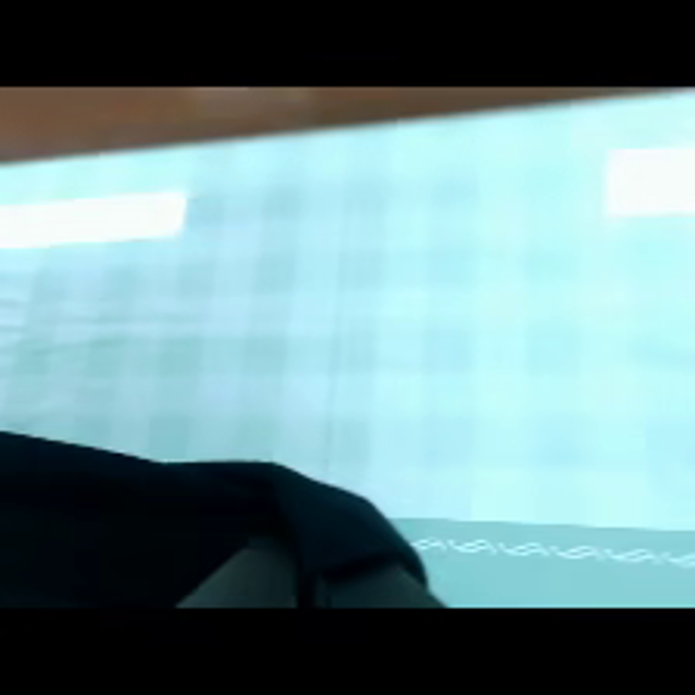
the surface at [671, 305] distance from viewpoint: 547 millimetres.
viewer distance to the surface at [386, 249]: 631 millimetres.
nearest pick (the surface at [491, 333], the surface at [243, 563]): The surface at [243, 563].
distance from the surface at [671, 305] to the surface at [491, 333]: 134 millimetres.
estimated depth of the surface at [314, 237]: 648 millimetres.
